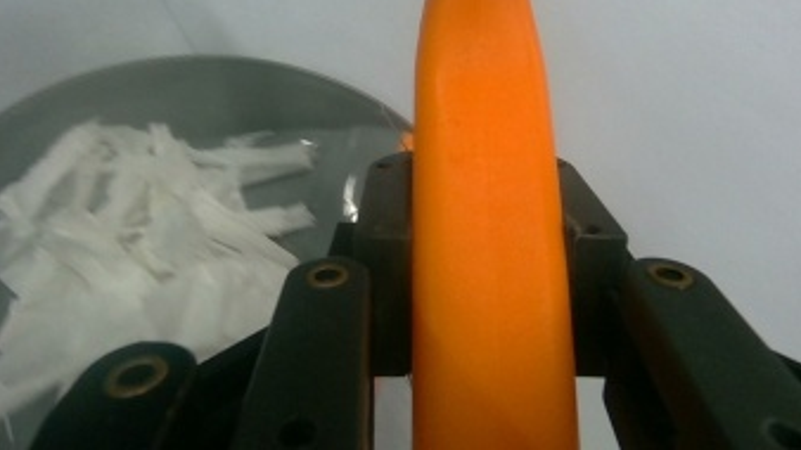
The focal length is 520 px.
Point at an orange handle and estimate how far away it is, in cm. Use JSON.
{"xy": [494, 365], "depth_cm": 7.0}
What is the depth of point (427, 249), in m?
0.077
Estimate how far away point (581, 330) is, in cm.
7.9
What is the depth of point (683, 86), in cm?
24.0
